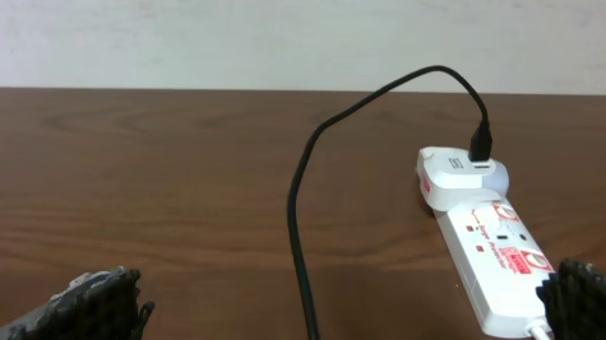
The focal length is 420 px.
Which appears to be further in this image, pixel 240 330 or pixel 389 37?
pixel 389 37

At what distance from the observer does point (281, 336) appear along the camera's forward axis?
0.275 m

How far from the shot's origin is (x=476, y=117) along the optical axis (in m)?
0.536

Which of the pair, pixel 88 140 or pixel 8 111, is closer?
pixel 88 140

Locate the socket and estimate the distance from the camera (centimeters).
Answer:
(504, 264), 29.0 centimeters

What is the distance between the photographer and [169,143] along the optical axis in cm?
48.9

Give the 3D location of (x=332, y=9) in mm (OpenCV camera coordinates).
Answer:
(40, -217, 548)

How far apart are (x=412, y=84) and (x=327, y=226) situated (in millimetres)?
332

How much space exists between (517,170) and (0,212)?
19.96 inches

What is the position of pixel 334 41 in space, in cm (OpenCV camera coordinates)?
(4.5, -18.1, 57.1)

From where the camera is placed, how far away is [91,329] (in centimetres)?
8.2

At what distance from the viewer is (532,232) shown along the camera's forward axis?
0.353 m

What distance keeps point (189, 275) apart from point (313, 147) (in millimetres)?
209

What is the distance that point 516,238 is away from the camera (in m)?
0.310

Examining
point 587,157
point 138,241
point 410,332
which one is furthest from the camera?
point 587,157

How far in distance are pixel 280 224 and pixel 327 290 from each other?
83 mm

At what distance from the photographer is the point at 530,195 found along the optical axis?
15.63 inches

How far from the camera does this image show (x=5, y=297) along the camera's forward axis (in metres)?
0.310
